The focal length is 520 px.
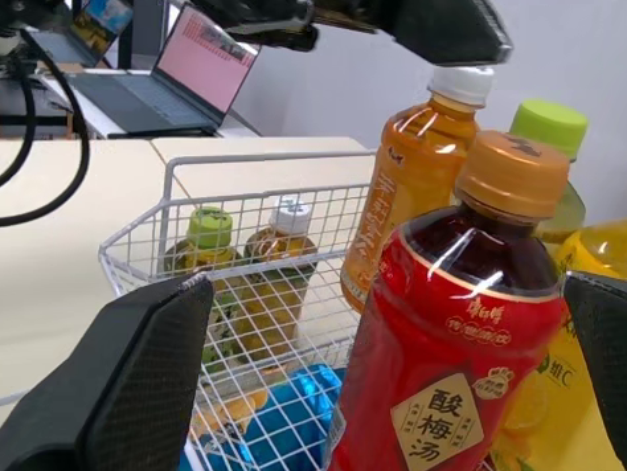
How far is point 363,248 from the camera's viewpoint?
0.296m

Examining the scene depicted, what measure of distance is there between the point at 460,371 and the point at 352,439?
58mm

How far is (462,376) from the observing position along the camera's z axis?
14.8cm

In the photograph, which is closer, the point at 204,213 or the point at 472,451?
the point at 472,451

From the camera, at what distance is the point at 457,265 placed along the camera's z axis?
0.477 ft

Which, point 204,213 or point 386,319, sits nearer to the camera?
point 386,319

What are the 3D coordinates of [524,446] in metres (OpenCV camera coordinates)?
(0.089, 0.089, 0.210)

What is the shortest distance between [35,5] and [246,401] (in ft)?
0.752

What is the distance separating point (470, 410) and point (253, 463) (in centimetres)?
14.3

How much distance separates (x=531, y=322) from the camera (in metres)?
0.138

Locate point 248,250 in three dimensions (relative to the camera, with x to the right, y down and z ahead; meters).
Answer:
(-0.050, 0.012, 0.405)

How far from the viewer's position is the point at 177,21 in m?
1.364

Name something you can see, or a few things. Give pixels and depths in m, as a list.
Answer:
- red bottle (449, 384): 0.150 m

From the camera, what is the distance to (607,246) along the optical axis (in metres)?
0.180

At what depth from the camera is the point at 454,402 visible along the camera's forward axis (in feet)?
0.501

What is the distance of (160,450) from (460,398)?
0.335 ft

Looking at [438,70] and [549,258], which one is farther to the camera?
[438,70]

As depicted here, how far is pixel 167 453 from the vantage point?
0.257 feet
